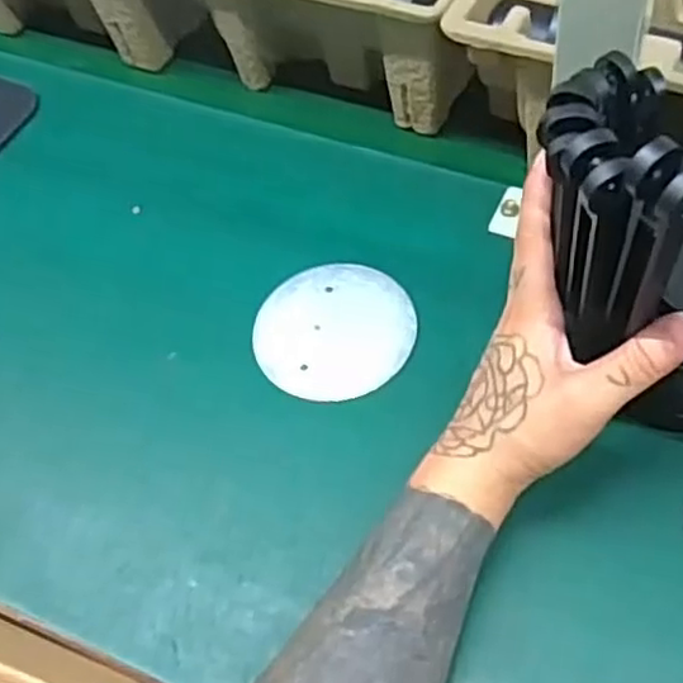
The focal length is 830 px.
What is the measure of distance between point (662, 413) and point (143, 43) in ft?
1.488

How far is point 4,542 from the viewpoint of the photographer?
17.74 inches

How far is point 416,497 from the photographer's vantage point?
1.194 feet

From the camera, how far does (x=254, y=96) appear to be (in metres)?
0.631

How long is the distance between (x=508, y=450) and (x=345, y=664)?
0.368 feet

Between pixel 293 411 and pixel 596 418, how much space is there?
0.592 ft

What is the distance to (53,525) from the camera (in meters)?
0.451

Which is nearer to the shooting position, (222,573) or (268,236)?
(222,573)

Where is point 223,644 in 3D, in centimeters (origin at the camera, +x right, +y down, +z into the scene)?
(-5.5, 14.5, 40.4)

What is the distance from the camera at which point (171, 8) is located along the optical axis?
0.646 m

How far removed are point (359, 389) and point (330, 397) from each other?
1.7 cm

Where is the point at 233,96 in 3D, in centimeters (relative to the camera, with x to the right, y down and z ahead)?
(-7.8, -18.1, 62.8)

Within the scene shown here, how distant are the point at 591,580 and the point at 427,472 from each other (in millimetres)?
100

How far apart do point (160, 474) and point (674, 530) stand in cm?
27.0

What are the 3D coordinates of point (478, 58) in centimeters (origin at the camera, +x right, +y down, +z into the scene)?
(8.3, -17.1, 49.7)

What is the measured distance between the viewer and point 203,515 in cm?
44.1

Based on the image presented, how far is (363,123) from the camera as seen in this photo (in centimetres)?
59.9

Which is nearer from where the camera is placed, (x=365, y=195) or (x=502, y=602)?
(x=502, y=602)

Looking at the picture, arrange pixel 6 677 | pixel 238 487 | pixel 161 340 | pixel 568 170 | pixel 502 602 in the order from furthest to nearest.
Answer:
pixel 161 340 > pixel 238 487 > pixel 502 602 > pixel 6 677 > pixel 568 170

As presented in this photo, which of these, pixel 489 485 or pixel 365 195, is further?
pixel 365 195

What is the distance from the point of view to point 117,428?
0.479m

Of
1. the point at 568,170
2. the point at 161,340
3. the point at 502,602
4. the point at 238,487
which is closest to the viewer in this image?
the point at 568,170

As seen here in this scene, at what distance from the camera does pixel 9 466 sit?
0.475 m
